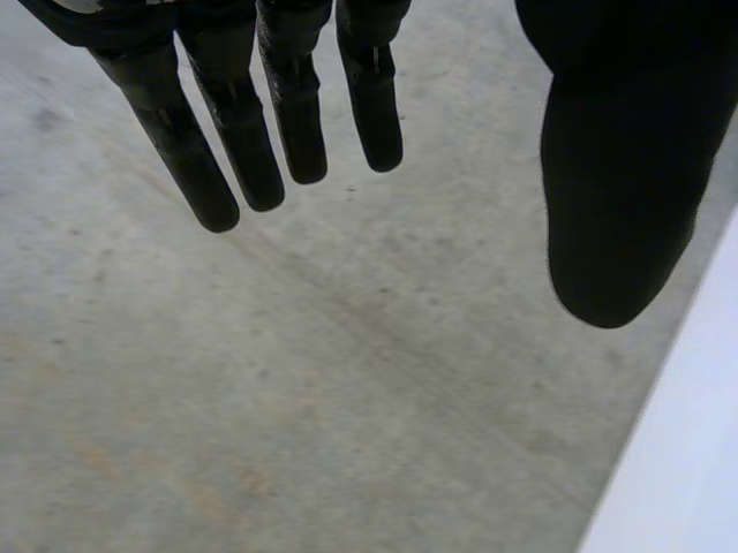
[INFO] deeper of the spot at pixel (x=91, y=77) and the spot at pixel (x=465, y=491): the spot at pixel (x=91, y=77)
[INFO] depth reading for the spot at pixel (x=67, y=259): 67 cm
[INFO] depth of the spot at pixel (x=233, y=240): 71 cm
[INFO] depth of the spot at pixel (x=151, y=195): 73 cm
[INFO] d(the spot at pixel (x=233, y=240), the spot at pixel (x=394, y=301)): 27 cm
